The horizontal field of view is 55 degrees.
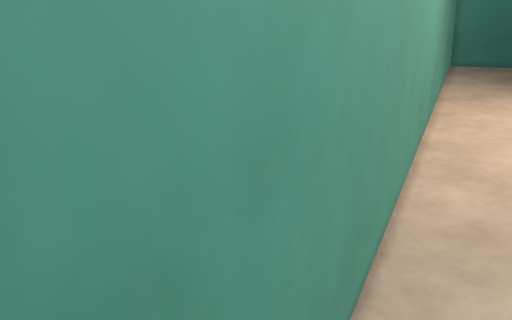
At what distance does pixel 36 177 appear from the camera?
0.266 m

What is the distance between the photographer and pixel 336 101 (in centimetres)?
83.5

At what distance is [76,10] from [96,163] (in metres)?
0.093

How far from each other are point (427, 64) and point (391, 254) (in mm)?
1197

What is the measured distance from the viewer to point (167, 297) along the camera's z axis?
1.320 feet

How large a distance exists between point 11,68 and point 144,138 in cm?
11.9

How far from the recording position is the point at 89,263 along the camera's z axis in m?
0.312

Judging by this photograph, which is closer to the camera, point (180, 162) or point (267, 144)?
point (180, 162)

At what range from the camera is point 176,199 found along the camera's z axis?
0.399 meters

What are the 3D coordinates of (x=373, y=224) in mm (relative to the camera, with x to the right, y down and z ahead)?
(321, 176, 1329)

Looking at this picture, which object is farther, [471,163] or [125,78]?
[471,163]

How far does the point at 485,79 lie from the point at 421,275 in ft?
9.361

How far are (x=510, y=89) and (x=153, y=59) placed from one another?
138.95 inches

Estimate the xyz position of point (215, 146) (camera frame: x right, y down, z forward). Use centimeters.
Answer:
(-3.8, -1.3, 45.2)

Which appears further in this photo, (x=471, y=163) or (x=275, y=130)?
(x=471, y=163)

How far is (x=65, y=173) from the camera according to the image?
28.5 cm

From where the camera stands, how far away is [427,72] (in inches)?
91.71

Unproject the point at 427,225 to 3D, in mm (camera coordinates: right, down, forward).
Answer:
(557, 213, 1582)

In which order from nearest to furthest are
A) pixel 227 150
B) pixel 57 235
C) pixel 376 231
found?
pixel 57 235 < pixel 227 150 < pixel 376 231

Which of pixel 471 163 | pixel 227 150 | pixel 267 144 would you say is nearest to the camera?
pixel 227 150

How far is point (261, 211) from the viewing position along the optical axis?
0.572m

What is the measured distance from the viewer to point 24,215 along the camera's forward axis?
0.262 metres

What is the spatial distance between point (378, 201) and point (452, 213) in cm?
43.7
